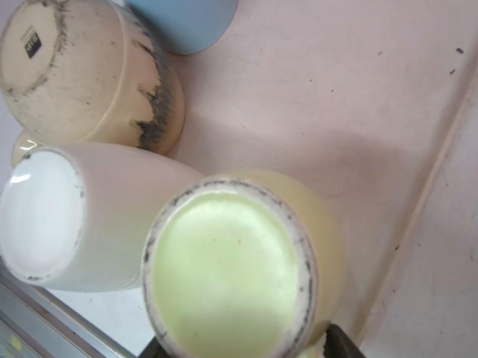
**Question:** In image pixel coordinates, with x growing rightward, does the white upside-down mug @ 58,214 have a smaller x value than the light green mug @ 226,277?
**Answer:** Yes

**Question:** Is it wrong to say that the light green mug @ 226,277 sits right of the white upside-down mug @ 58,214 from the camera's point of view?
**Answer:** No

